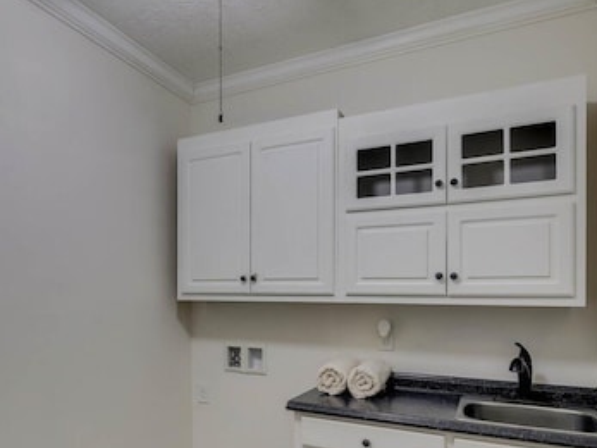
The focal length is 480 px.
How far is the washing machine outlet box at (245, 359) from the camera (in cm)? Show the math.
Endpoints: (225, 359), (264, 359)
Actual size ≈ 23.5 cm
Size in the image = 264 - 225 = 39 px
Distance = focal length · actual size / size in the image = 480 · 23.5 / 39 = 289.2 cm
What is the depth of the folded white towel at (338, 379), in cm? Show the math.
Endpoints: (318, 390), (356, 362)
Actual size ≈ 22.2 cm
Size in the image = √((356 - 318)² + (390 - 362)²) = 47 px
Distance = focal length · actual size / size in the image = 480 · 22.2 / 47 = 226.7 cm
